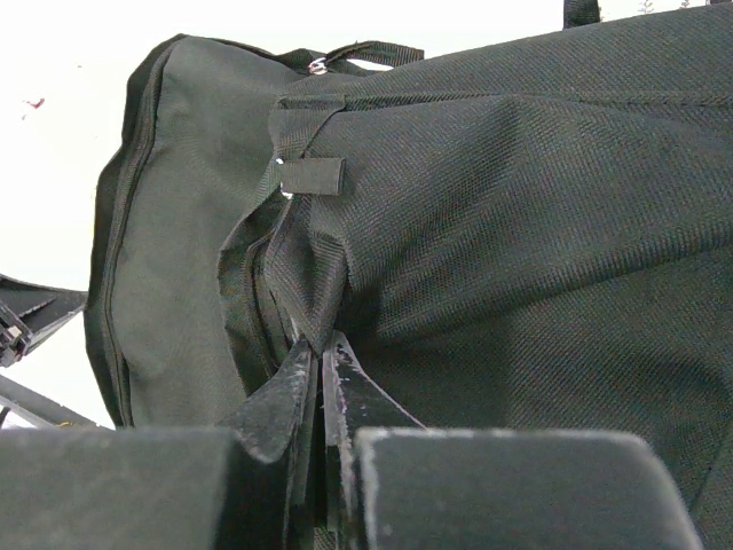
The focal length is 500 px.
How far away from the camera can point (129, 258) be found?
0.34m

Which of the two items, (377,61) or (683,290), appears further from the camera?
(377,61)

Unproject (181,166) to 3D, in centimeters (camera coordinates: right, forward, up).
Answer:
(-12.5, 32.6, 7.3)

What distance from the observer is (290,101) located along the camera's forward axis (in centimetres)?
16.0

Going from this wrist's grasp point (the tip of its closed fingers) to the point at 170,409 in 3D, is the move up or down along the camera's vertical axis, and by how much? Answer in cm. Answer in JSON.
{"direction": "down", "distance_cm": 6.8}

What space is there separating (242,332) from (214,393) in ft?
0.22

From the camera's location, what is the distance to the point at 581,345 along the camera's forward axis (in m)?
0.15

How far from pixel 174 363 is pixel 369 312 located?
0.22m

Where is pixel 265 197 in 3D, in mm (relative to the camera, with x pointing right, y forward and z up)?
(-37, 180, 28)

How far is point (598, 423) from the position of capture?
14.8cm

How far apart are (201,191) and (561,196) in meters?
0.24

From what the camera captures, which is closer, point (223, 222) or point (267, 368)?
point (267, 368)

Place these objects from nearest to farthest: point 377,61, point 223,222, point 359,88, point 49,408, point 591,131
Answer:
1. point 591,131
2. point 359,88
3. point 377,61
4. point 223,222
5. point 49,408

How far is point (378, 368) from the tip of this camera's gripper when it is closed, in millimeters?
24

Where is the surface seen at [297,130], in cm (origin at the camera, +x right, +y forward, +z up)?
(-2.2, 15.4, 4.5)

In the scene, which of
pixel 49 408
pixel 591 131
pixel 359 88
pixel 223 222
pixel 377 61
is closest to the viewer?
pixel 591 131

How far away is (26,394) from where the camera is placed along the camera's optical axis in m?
0.58

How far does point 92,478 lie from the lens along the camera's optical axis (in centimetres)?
3.0

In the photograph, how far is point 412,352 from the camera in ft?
0.52

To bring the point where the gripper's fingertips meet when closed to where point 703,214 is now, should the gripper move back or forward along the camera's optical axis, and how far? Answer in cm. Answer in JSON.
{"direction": "back", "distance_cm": 2.1}

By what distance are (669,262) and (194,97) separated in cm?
26.2

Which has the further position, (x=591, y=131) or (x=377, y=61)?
(x=377, y=61)

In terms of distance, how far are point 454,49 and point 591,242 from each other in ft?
0.87

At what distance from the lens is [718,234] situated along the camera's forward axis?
0.421 feet

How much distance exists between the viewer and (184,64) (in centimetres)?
28.1

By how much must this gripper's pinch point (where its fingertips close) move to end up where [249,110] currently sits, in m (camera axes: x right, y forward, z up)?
(-0.050, 0.113, 0.108)

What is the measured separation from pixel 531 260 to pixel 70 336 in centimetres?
56.9
